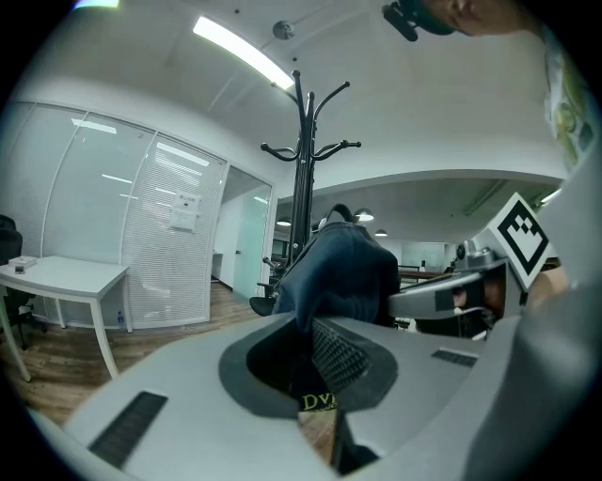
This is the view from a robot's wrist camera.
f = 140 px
Along the optical axis, what's the offset from the point at (363, 187) to the point at (255, 267)? I need it in m. Number only. -> 0.70
Which is the more distant of the point at (277, 193) and the point at (380, 160)? -> point at (277, 193)
What's the distance from my viewpoint to the point at (207, 129)? I need it in m. Number only. -> 1.53
What distance is the point at (427, 288) from the camera at? I need it in m. Number only. -> 0.09
If you stretched a string from the point at (427, 288) straight to the point at (380, 160), how long would it be? I need it in m. Number only. -> 2.02
How far away does the point at (280, 163) sit from the point where this was shot? I need it in m. Number only. -> 2.69
If you stretched a string from the point at (363, 187) straight to the point at (280, 163), how long would it be? I need it in m. Number only. -> 1.76
Kindly provide the distance between the point at (255, 267) and the point at (277, 193). I need it in m. Number only. -> 1.48
